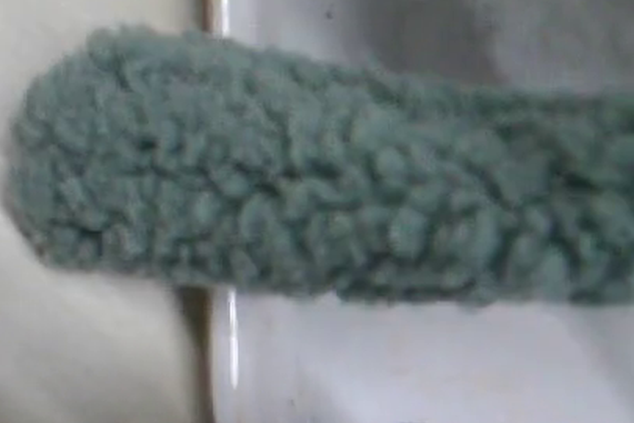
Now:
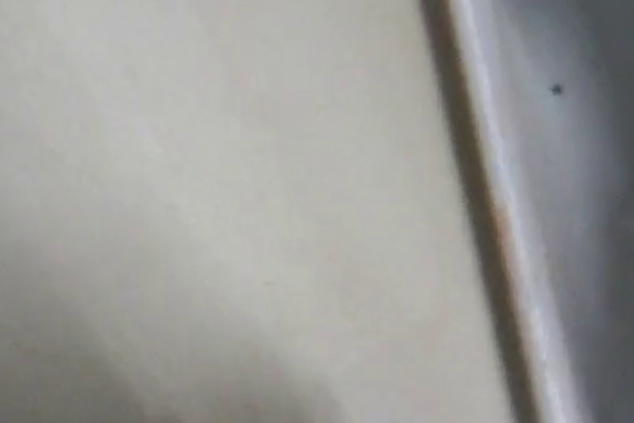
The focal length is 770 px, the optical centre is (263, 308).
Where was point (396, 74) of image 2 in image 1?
out of view
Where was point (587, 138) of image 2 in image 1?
out of view
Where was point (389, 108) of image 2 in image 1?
out of view
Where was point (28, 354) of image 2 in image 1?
out of view
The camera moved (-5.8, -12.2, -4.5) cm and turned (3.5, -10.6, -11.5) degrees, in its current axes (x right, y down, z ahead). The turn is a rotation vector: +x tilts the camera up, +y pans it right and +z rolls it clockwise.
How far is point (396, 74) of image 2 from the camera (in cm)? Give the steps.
Same point in image 1: out of view, so can't triangulate
Depth ≈ 14.8 cm
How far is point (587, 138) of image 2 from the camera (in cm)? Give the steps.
Same point in image 1: out of view, so can't triangulate
Depth ≈ 15.8 cm
